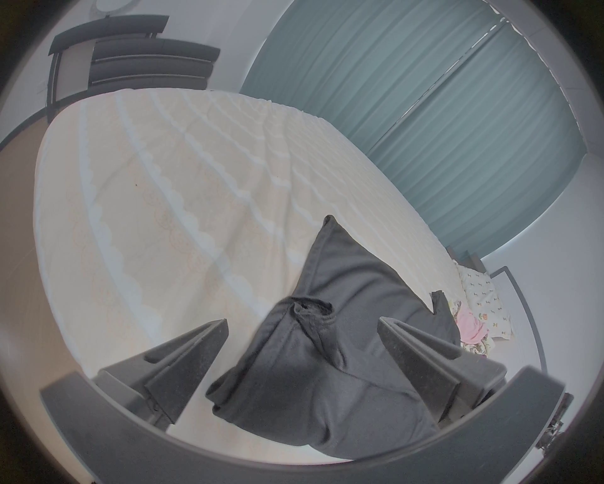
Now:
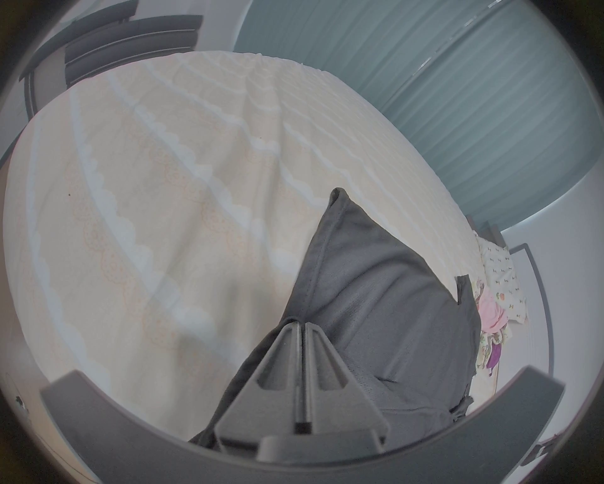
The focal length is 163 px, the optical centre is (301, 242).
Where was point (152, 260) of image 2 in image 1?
[212, 242]
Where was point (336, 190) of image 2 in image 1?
[328, 216]
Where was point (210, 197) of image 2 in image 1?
[249, 211]
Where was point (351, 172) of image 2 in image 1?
[339, 206]
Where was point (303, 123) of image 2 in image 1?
[304, 167]
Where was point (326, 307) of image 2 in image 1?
[322, 287]
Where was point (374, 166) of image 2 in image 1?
[357, 202]
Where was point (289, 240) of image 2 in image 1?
[297, 245]
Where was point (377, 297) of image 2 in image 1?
[358, 289]
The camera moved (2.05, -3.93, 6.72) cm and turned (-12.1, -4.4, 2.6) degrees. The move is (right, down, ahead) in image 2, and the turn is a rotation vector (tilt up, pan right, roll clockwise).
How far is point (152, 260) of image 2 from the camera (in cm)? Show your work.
Match in image 1: (212, 242)
Lens distortion: too large to triangulate
Depth by eye ~ 8.3 cm
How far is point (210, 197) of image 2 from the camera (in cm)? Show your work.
Match in image 1: (249, 211)
Lens distortion: too large to triangulate
Depth by eye ~ 11.8 cm
